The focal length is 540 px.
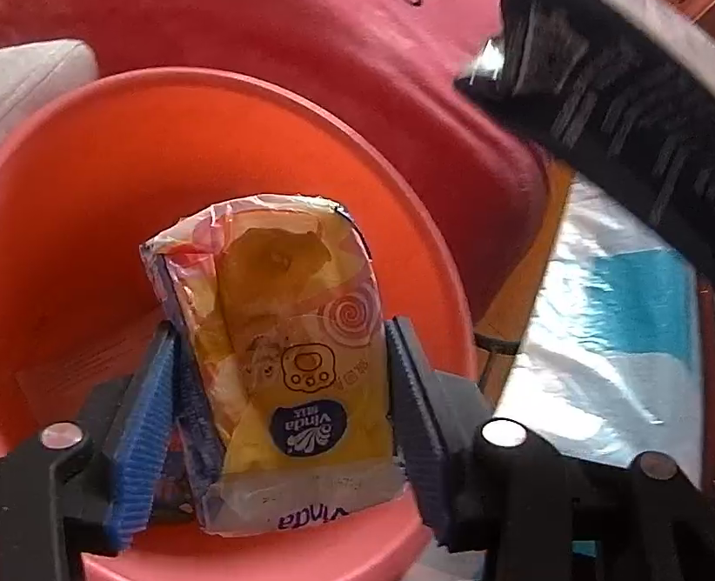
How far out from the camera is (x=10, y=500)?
0.06 metres

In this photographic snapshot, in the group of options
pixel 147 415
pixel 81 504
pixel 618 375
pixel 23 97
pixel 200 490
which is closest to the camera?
pixel 81 504

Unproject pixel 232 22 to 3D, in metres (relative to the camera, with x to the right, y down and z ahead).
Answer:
(-0.074, -0.163, 0.290)

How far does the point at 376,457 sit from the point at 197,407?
4.0cm

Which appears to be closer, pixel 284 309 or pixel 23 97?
pixel 284 309

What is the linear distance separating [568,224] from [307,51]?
182 mm

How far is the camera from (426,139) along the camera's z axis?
0.32 m

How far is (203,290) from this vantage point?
0.11 m

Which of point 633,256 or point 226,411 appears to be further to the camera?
point 633,256

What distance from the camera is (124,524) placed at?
0.229ft

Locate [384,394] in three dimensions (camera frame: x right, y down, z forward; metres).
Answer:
(0.006, 0.023, 0.116)

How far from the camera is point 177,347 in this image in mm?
107

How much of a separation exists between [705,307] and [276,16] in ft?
0.94

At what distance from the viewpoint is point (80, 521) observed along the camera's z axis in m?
0.06

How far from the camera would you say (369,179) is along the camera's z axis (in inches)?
9.65

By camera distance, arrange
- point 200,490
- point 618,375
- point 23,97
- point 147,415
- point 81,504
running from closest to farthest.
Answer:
point 81,504
point 147,415
point 200,490
point 618,375
point 23,97

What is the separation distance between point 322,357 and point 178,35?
0.27m

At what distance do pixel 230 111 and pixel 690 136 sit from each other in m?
0.19

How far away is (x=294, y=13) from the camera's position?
294 millimetres

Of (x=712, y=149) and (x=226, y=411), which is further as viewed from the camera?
(x=226, y=411)

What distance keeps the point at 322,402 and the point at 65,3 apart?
333mm

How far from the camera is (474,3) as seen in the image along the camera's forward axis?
0.45 meters

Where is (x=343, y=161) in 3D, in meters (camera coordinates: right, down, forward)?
(-0.006, -0.060, 0.243)
